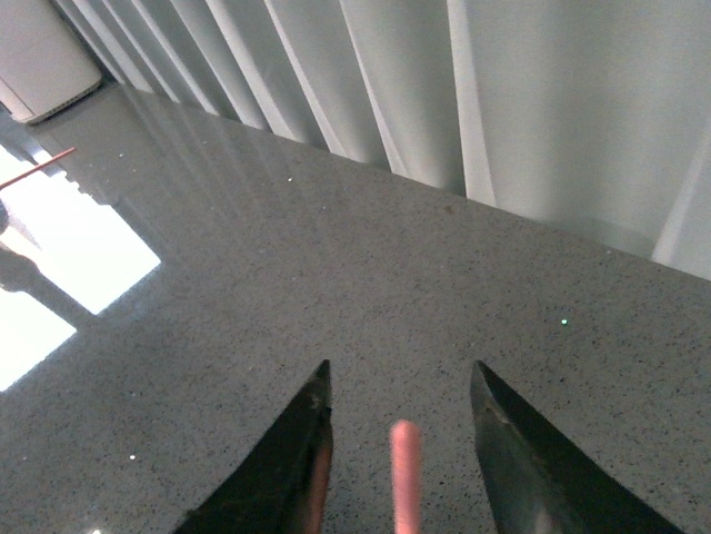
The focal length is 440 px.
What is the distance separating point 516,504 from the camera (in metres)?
0.074

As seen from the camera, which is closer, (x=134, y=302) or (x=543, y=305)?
(x=543, y=305)

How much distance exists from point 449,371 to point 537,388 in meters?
0.072

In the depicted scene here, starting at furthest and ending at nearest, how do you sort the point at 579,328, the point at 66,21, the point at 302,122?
the point at 66,21, the point at 302,122, the point at 579,328

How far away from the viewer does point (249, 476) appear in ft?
0.213

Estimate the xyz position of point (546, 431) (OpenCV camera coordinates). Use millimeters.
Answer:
(32, 27, 75)

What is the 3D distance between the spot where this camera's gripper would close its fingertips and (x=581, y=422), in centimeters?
28.8

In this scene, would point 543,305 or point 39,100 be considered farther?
point 39,100

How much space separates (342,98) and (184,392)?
1.267ft

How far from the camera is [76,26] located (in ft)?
3.545

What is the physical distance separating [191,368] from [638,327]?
1.390 ft

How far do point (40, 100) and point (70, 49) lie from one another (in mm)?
157

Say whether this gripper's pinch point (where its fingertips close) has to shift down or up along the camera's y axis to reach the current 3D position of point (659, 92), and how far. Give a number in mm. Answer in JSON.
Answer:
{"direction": "up", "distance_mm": 157}

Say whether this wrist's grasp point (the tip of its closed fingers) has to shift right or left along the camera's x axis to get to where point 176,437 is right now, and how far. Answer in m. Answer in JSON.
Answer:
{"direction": "left", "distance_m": 0.179}

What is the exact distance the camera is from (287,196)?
62.6 centimetres

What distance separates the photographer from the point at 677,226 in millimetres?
351

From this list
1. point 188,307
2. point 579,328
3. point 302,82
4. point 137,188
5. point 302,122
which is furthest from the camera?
point 137,188

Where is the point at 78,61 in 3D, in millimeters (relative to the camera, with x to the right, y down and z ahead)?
(-743, -564, 1172)

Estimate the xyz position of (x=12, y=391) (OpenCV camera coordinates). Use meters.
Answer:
(-0.416, 0.144, 0.531)

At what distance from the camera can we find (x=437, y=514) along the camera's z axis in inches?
12.32

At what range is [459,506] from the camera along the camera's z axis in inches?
12.29

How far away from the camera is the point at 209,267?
0.574 metres

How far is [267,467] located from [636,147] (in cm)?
41.9

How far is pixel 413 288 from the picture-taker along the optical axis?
0.452 m

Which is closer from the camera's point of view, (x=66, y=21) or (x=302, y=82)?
(x=302, y=82)

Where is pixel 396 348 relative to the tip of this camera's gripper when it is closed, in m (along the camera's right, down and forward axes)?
(0.030, 0.049, 0.312)

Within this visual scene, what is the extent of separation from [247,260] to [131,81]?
2.844 ft
